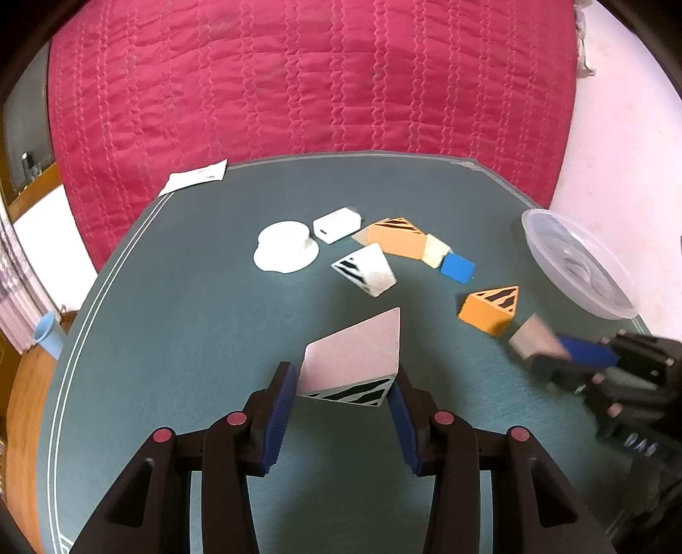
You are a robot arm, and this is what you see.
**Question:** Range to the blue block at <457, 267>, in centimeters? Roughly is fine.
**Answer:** I'd estimate 23 centimeters.

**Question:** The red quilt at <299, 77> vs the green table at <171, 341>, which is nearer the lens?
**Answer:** That's the green table.

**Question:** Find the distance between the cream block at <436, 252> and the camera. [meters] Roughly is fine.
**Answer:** 0.25 meters from the camera.

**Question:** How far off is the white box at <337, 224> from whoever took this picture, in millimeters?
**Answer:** Maybe 267 millimeters.

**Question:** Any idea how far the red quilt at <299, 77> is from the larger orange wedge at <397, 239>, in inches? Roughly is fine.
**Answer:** Roughly 19 inches.

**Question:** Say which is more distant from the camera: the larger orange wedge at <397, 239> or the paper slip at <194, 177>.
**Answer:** That's the paper slip.

